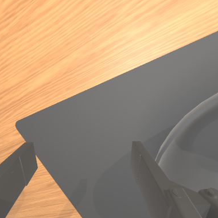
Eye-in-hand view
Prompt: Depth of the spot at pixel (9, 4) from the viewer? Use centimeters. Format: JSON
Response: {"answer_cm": 14.0}

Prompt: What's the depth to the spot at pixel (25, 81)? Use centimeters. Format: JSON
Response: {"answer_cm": 16.2}

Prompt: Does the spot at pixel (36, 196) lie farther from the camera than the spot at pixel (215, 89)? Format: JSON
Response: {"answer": true}

